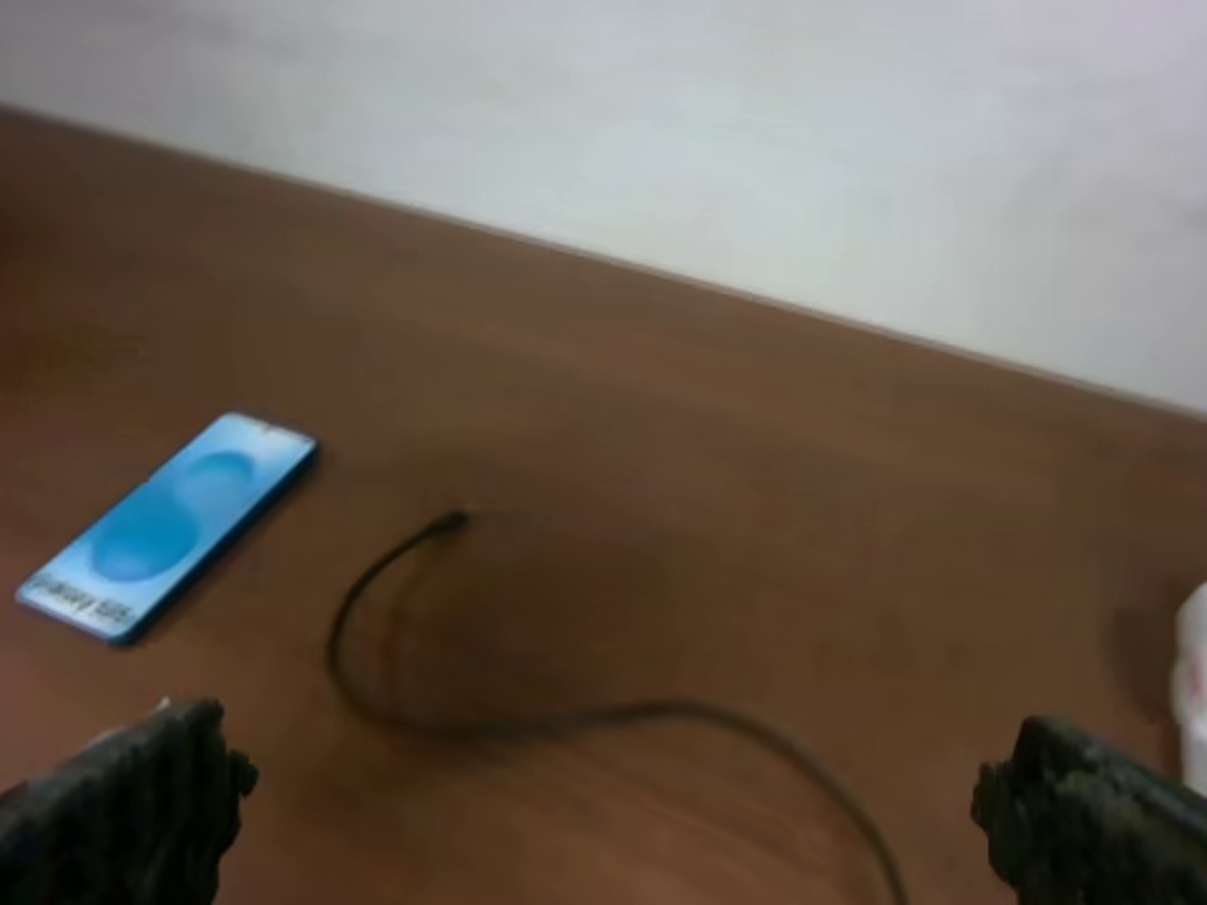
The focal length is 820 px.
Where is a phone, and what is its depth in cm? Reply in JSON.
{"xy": [119, 574], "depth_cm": 42.6}
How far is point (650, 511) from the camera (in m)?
0.48
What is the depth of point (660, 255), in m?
0.68
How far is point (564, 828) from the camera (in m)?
0.34
